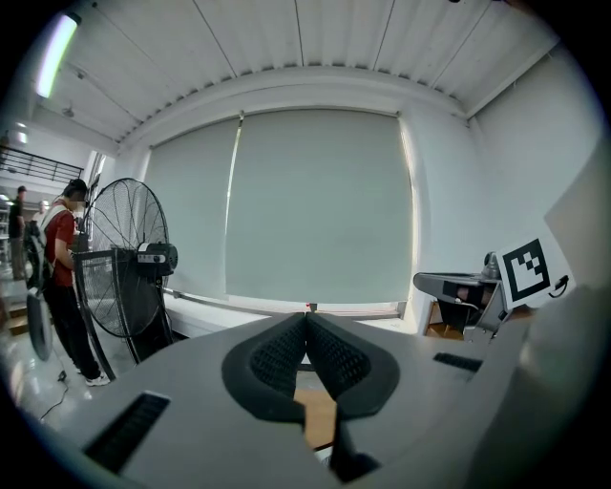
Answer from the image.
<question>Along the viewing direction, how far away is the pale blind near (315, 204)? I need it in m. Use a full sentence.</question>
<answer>The pale blind near (315, 204) has a depth from the camera of 1.37 m.</answer>
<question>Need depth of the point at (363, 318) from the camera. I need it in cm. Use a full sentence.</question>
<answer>From where the picture was taken, the point at (363, 318) is about 141 cm away.</answer>
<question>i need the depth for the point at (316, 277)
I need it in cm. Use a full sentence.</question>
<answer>Looking through the camera, the point at (316, 277) is about 137 cm away.</answer>
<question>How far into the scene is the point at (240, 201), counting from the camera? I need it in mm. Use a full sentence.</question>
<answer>In camera coordinates, the point at (240, 201) has a depth of 1428 mm.</answer>
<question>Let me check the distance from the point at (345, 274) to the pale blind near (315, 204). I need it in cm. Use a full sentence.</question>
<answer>The 3D distance between the point at (345, 274) and the pale blind near (315, 204) comes to 73 cm.</answer>
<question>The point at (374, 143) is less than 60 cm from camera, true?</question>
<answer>no</answer>
